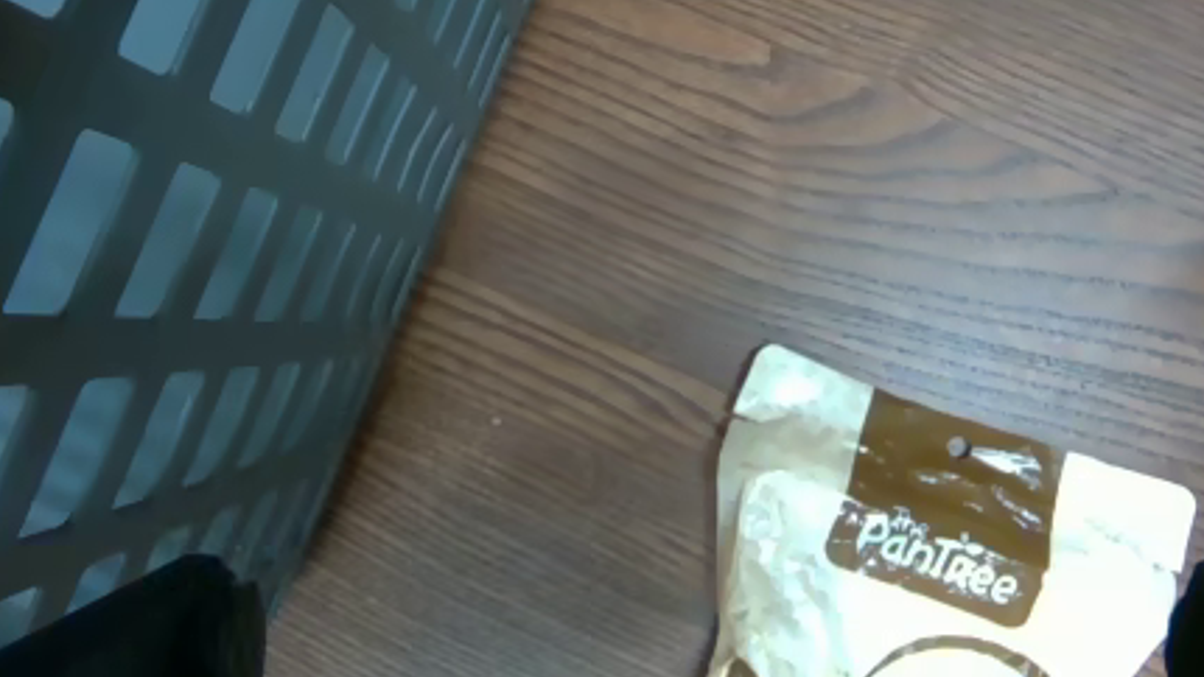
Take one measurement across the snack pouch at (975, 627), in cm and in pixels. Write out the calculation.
Actual size ~ 14.5 cm
Edges: (719, 566), (1138, 667)
Apparent size = sqrt((1138 - 719)**2 + (667 - 566)**2) = 431 px
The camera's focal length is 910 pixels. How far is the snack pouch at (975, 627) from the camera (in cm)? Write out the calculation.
Distance from the camera = focal length * actual size / apparent size = 910 * 14.5 / 431 = 30.6 cm
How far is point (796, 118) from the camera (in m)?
0.333
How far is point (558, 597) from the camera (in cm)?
32.3
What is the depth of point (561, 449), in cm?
32.7
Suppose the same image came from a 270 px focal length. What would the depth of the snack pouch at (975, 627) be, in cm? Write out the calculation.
Distance from the camera = focal length * actual size / apparent size = 270 * 14.5 / 431 = 9.1 cm
